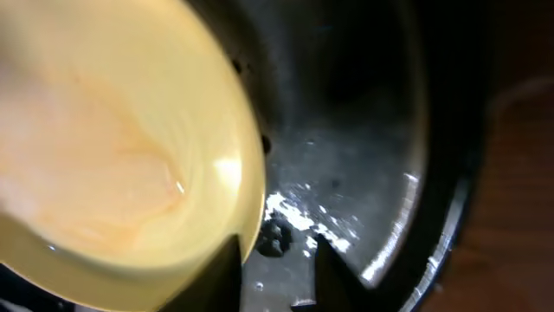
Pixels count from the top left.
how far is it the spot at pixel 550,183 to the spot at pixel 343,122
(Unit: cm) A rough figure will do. ~9 centimetres
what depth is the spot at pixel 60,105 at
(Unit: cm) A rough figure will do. ~14 centimetres
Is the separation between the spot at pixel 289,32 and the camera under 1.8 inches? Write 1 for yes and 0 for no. 0
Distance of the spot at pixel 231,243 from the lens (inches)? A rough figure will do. ~3 inches
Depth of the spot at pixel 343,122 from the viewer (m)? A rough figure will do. ~0.12 metres
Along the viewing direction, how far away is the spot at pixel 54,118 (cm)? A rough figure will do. ~14 centimetres
